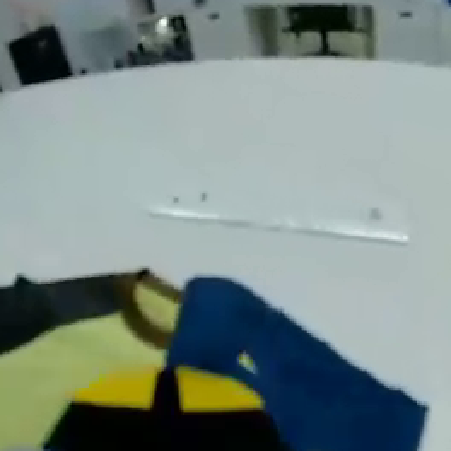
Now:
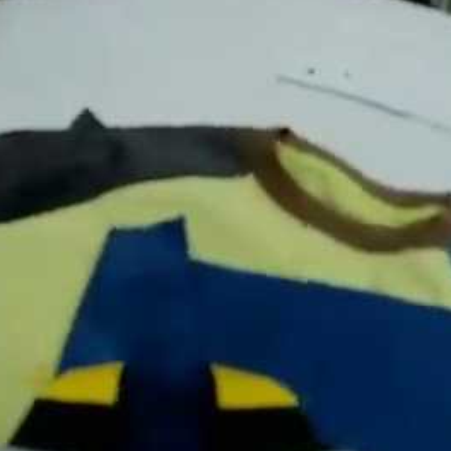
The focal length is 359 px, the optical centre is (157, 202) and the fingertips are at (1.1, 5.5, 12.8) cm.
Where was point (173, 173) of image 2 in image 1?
[77, 315]
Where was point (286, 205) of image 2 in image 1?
[139, 332]
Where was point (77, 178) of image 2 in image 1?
[23, 325]
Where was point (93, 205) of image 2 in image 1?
[35, 343]
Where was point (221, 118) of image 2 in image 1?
[107, 266]
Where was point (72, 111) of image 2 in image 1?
[10, 274]
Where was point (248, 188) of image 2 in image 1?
[120, 322]
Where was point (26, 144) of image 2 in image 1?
out of view
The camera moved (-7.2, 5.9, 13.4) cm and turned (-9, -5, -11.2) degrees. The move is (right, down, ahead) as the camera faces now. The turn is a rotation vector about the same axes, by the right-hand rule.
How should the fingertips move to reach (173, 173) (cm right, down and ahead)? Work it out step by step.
In image 1: (77, 315)
Lens distortion: too large to triangulate
Estimated depth ~ 20.7 cm
Right of the camera = (x - centre x) * depth / focal length = (173 - 157) * 20.7 / 359 = 0.9 cm
Down from the camera = (y - centre y) * depth / focal length = (173 - 202) * 20.7 / 359 = -1.7 cm
Offset = (right, down, depth) - fingertips = (0.9, -1.7, 20.7) - (1.1, 5.5, 12.8) = (-0.2, -7.2, 7.9) cm
Between the fingers? no
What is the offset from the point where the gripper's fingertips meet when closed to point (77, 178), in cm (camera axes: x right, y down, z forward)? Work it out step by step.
In image 1: (23, 325)
Lens distortion: too large to triangulate
Estimated depth ~ 21.7 cm
Right of the camera = (x - centre x) * depth / focal length = (77 - 157) * 21.7 / 359 = -4.8 cm
Down from the camera = (y - centre y) * depth / focal length = (178 - 202) * 21.7 / 359 = -1.5 cm
Offset = (right, down, depth) - fingertips = (-4.8, -1.5, 21.7) - (1.1, 5.5, 12.8) = (-5.9, -7.0, 8.9) cm
Between the fingers? no
